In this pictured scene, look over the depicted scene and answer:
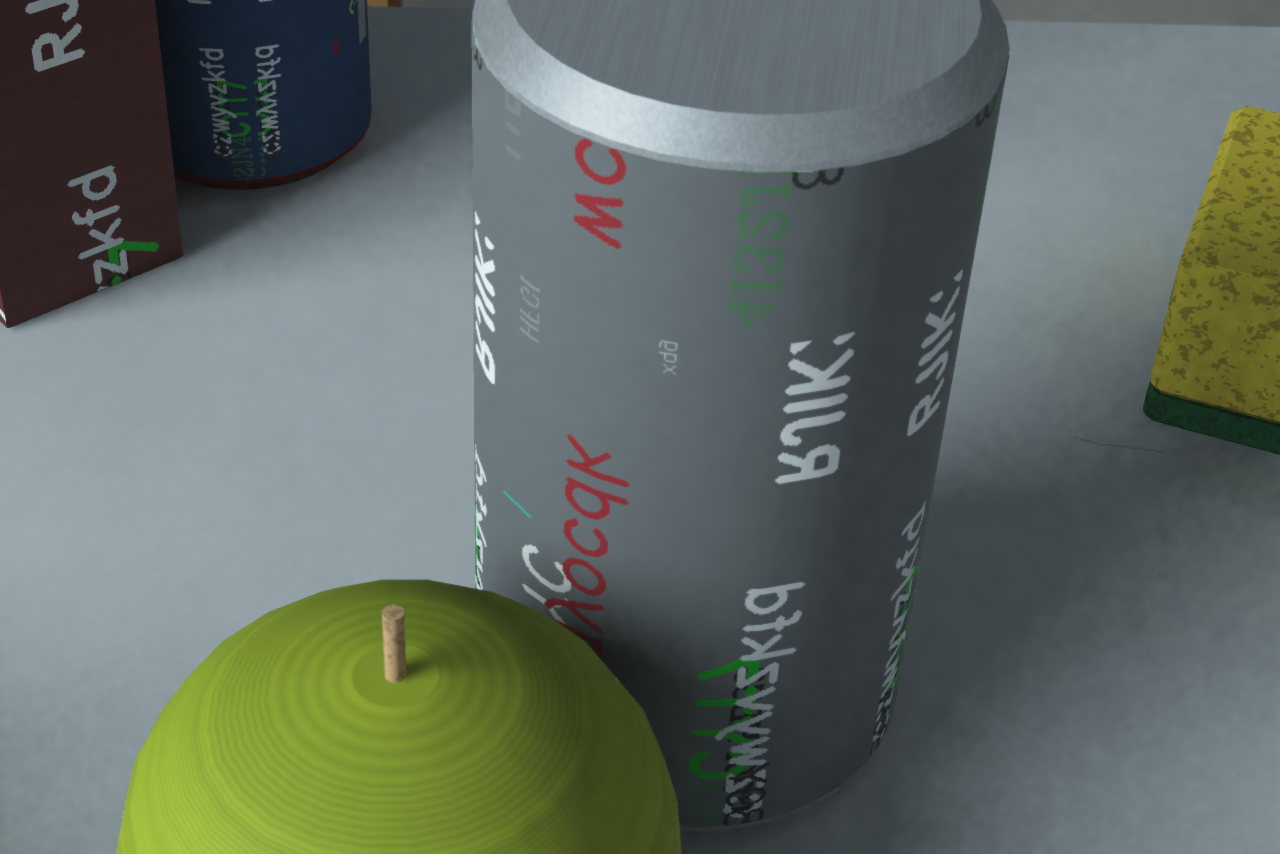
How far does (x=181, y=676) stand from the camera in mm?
334

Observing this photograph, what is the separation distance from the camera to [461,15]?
50.1 centimetres

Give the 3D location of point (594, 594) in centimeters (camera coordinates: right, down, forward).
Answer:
(-0.6, 2.2, 28.4)

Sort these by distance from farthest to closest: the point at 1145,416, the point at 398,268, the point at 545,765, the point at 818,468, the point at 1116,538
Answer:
the point at 398,268 > the point at 1145,416 > the point at 1116,538 > the point at 818,468 > the point at 545,765

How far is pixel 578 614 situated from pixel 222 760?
2.40 inches

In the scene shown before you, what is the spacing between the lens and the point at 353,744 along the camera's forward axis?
0.788ft

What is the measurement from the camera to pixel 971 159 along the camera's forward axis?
253 millimetres

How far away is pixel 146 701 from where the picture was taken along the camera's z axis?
1.080 ft

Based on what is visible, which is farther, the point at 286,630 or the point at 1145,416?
the point at 1145,416

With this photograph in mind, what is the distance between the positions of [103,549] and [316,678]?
12.0cm

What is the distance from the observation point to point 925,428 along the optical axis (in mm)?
280

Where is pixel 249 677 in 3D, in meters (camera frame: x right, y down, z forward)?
(-0.046, 0.030, 0.251)

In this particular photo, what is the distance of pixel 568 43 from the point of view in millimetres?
248

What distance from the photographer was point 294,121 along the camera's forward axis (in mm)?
429

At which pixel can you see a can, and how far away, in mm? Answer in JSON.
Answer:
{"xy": [725, 353], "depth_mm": 253}

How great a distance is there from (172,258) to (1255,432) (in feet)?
0.685

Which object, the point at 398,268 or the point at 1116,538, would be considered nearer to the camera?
the point at 1116,538

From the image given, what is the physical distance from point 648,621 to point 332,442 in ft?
0.371
